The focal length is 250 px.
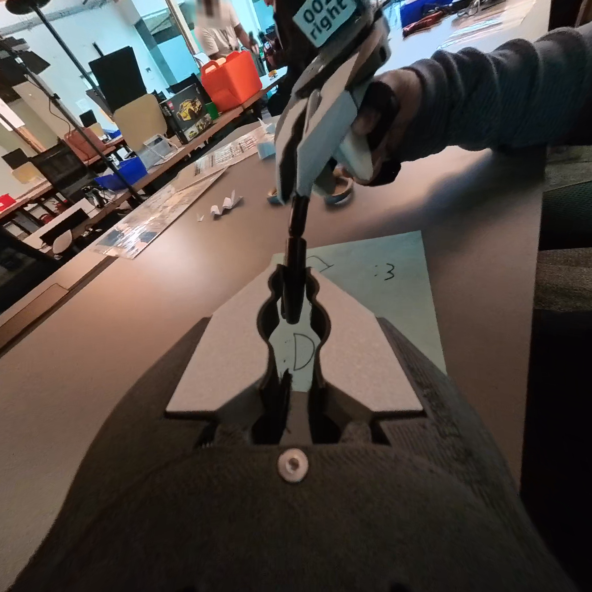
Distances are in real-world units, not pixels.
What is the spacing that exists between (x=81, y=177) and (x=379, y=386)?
439.7 cm

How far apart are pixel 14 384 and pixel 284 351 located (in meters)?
0.36

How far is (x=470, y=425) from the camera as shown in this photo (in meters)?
0.06

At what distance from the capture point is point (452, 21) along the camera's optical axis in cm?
102.5

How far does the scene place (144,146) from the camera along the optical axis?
1705 mm

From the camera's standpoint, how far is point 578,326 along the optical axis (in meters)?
0.27

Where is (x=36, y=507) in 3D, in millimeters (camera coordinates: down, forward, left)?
(160, 187, 196)

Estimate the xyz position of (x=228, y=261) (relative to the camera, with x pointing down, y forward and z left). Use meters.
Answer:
(-0.044, 0.316, 0.085)

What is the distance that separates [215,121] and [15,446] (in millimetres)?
2426

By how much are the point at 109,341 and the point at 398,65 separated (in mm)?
1167

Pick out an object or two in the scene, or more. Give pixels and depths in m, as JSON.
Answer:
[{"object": "table", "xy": [128, 320], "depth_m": 0.309}, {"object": "paper", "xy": [384, 288], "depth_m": 0.205}]

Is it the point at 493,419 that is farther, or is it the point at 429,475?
the point at 493,419

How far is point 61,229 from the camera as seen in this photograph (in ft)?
4.41

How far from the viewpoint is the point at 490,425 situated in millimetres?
127

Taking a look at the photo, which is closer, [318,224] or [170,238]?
[318,224]

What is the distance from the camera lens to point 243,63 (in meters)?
2.05

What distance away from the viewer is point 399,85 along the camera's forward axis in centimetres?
18.5

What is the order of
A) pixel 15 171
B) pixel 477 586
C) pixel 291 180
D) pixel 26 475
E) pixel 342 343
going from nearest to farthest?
pixel 477 586, pixel 342 343, pixel 291 180, pixel 26 475, pixel 15 171
